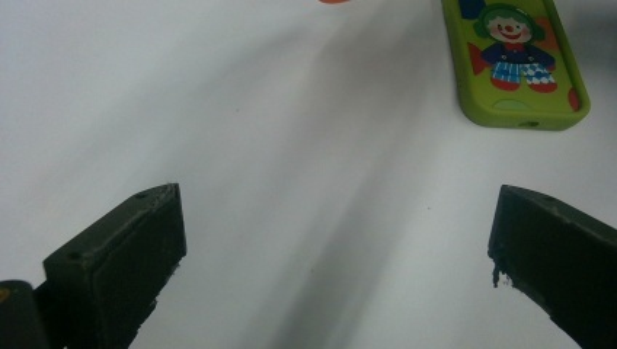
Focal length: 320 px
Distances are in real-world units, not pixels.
From pixel column 563, row 131 to pixel column 505, row 19 it is 85 mm.
From pixel column 347, row 29 to pixel column 371, row 170 it is 109 mm.
From pixel column 482, row 76 to pixel column 269, row 154 it is 140 mm.
Pixel column 269, row 154 has a depth from the camera of 183 mm.
From the viewpoint of this photo, pixel column 371, row 170 is 181 mm away.
